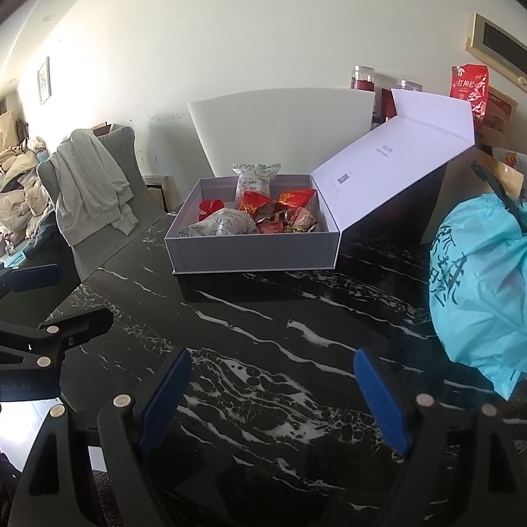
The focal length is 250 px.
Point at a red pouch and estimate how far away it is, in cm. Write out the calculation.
Location: (291, 198)
Endpoints: (275, 202), (313, 196)
Span in the image = sqrt((313 - 275)^2 + (202 - 196)^2) = 38 px
True span ≈ 6.6 cm
Distance from the camera = focal length * true span / span in the image = 250 * 6.6 / 38 = 43.4 cm
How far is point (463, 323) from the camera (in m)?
0.189
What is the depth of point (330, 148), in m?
0.439
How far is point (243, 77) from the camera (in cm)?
56.9
